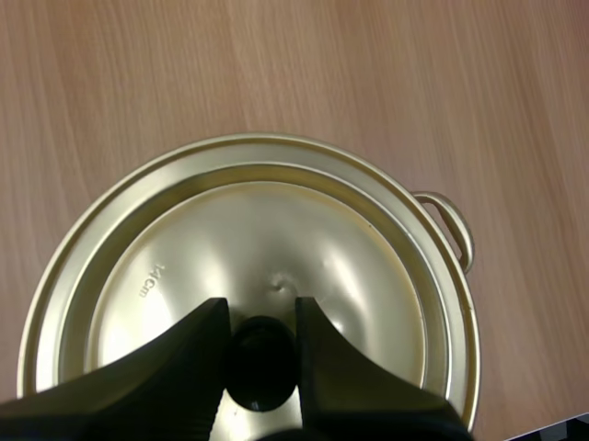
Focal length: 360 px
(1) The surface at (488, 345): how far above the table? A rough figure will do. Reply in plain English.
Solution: It's 0 centimeters up.
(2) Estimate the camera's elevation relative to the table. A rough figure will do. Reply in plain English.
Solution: It's 24 centimeters up.
